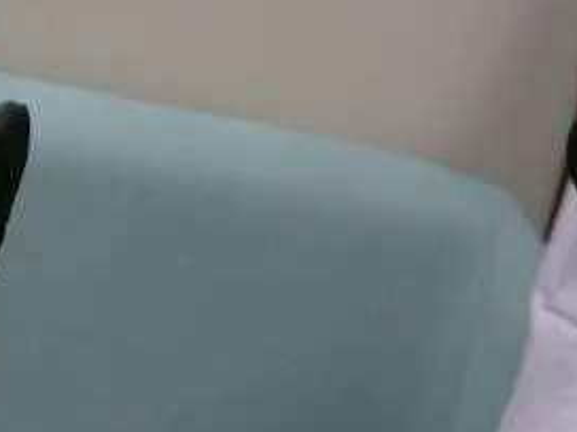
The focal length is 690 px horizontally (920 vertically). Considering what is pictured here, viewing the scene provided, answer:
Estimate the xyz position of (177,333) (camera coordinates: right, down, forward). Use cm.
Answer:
(-12.0, 9.3, 74.2)

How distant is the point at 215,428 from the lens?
788mm

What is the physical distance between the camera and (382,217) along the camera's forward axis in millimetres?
785

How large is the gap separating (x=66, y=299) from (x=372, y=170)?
0.348 m

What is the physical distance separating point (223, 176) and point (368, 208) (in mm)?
168

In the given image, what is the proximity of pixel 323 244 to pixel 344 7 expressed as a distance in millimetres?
196

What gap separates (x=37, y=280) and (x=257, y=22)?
30.0 cm

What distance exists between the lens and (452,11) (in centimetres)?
79.0

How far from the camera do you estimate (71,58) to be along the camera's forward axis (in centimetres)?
65.7

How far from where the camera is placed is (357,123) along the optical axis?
31.00 inches

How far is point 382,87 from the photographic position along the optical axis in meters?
0.787

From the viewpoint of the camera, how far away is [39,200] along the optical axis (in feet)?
2.167

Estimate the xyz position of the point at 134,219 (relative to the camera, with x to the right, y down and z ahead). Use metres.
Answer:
(-0.157, 0.002, 0.696)

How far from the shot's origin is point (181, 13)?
0.684m

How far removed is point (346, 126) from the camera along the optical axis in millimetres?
784

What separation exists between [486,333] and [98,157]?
45.8 centimetres

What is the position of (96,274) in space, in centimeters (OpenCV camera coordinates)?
(-19.6, 4.4, 69.7)

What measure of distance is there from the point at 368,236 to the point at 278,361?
14.5 cm
